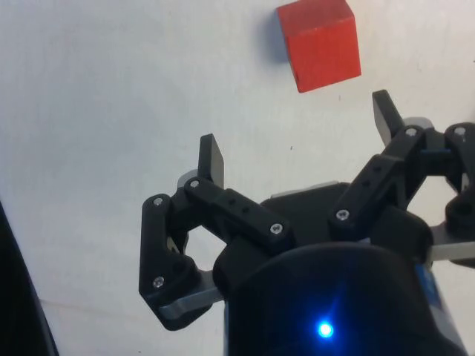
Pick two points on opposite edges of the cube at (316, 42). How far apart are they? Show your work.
Real span ≈ 4.9 cm
Endpoints: (287, 50), (356, 32)
Span in pixels = √((356 − 287)² + (50 − 32)²) = 71 px
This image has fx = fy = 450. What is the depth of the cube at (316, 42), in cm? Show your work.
Distance from the camera = focal length × real span ÷ span in pixels = 450 × 4.9 ÷ 71 = 31.1 cm
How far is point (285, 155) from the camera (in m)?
0.461
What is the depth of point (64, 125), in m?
0.416
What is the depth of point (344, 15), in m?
0.316
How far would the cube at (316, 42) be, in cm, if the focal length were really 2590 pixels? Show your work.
Distance from the camera = focal length × real span ÷ span in pixels = 2590 × 4.9 ÷ 71 = 178.7 cm
